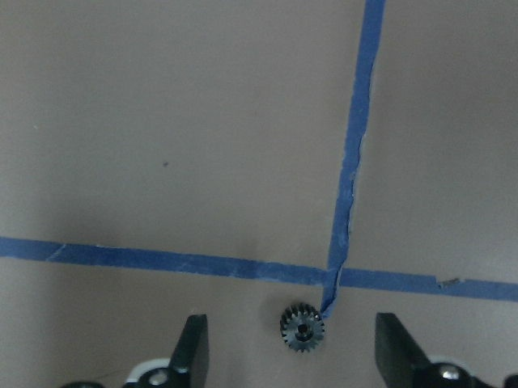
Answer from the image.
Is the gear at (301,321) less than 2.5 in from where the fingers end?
yes
